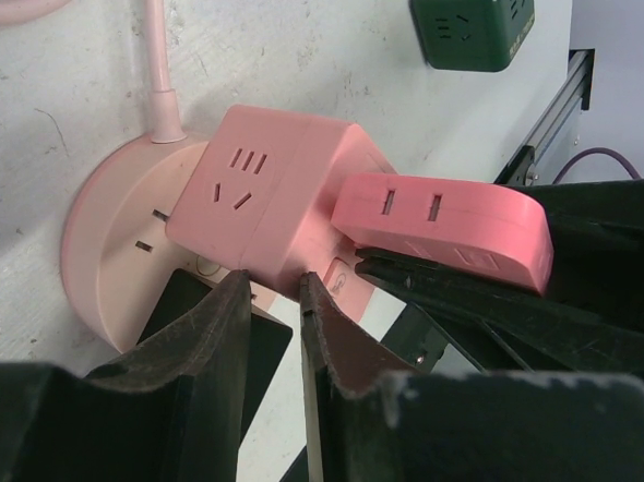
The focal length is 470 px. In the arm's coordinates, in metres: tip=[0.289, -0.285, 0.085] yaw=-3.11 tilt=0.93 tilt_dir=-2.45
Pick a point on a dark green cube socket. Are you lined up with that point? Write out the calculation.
Dark green cube socket: at (473, 8)
Going straight down, the gripper lands at: (272, 279)
Offset right in the picture ≈ 0.205 m
Offset up in the picture ≈ 0.091 m
Picture right, in the arm's axes = (cos(yaw), sin(yaw)) = (cos(-3.11), sin(-3.11)) = (-1.000, -0.032)
Picture up, in the arm's axes = (-sin(yaw), cos(yaw)) = (0.032, -1.000)
Move = offset right · picture right + offset up · picture up = 0.205 · (-1.000, -0.032) + 0.091 · (0.032, -1.000) = (-0.202, -0.098) m
Target = tip + move = (0.289, -0.285) + (-0.202, -0.098) = (0.087, -0.383) m
Distance to move = √((-0.202)² + (-0.098)²) = 0.225 m
Lined up (within 0.02 m)? 0.225 ≥ 0.02, so no
